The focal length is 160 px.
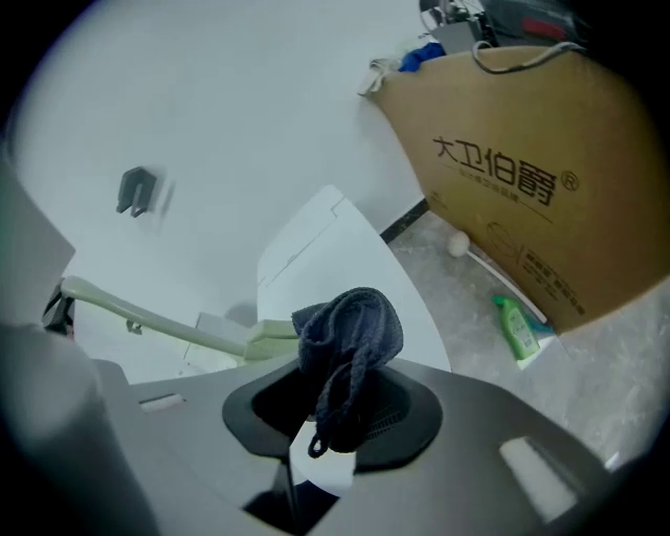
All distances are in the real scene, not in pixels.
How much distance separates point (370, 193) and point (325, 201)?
0.31m

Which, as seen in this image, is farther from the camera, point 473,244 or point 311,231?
point 473,244

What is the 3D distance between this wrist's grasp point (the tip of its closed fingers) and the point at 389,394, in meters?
0.05

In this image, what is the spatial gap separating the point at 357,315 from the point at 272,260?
49.4 cm

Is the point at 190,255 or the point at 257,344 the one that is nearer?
the point at 257,344

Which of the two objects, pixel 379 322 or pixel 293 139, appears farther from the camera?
pixel 293 139

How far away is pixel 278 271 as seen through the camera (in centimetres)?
46.5

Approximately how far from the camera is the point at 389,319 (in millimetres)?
90

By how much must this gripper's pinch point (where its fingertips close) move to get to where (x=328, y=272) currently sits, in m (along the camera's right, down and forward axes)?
(-0.008, -0.053, 0.219)

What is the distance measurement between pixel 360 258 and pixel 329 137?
499 millimetres

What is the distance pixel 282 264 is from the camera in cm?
47.0

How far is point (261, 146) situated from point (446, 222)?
881 millimetres

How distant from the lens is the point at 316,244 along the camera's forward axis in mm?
393

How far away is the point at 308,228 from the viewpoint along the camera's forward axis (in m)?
0.45

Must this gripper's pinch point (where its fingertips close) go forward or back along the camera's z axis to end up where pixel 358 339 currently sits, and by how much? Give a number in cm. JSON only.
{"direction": "back", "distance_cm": 2.2}

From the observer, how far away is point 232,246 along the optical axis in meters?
0.66

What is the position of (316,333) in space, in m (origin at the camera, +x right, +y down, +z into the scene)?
(-0.010, 0.034, 0.086)

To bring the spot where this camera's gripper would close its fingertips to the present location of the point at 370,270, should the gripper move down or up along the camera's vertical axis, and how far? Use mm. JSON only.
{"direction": "up", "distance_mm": 56}

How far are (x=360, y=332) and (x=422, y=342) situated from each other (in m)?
0.13

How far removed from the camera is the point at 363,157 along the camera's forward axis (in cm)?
54.6

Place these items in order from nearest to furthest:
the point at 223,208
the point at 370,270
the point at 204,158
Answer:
the point at 370,270
the point at 204,158
the point at 223,208

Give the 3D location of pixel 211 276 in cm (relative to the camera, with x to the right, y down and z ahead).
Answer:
(-66.8, 2.3, 73.3)

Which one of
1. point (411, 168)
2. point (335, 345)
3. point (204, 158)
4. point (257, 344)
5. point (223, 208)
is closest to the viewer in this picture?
point (335, 345)

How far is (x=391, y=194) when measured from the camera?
685 mm

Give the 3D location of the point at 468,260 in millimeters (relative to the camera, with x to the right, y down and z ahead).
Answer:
(578, -55, 569)

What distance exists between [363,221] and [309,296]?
197 millimetres

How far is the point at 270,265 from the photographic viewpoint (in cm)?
52.3
